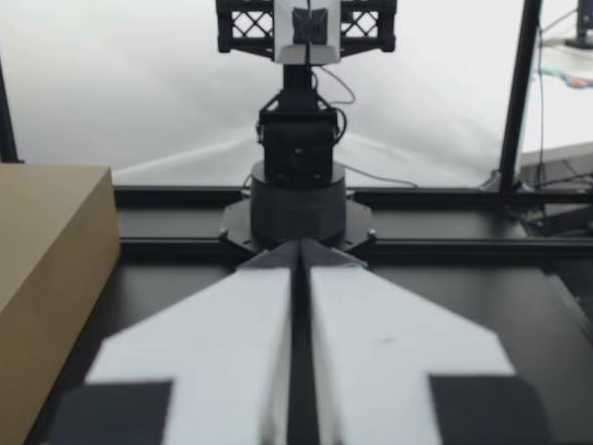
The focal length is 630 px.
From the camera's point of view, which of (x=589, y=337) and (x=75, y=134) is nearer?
(x=589, y=337)

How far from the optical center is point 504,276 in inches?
29.57

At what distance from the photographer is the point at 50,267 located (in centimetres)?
57.0

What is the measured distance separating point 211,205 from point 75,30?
308 millimetres

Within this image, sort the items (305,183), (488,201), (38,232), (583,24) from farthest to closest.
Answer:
(583,24) → (488,201) → (305,183) → (38,232)

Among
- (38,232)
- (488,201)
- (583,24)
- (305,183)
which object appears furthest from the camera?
(583,24)

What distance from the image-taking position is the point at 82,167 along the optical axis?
0.736 meters

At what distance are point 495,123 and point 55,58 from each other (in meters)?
0.645

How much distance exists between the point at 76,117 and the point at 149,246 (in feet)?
0.907

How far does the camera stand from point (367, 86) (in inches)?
39.09

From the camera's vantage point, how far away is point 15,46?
0.880 metres

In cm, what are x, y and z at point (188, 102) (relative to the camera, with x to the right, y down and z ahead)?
(-16.5, -18.5, 97.6)

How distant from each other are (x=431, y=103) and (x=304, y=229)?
1.120 feet

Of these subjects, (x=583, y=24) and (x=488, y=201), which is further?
(x=583, y=24)

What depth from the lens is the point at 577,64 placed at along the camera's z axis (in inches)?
63.40

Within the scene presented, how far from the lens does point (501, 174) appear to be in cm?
92.5

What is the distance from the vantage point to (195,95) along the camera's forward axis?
0.974 m

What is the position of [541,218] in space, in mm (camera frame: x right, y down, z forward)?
(354, -6, 906)

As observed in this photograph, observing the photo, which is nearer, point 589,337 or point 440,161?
point 589,337

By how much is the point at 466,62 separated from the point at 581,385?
510mm

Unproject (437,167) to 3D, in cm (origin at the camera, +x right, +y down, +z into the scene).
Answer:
(22.7, -8.8, 101.3)

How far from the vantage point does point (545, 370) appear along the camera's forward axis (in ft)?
1.969

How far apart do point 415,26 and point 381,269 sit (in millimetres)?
380
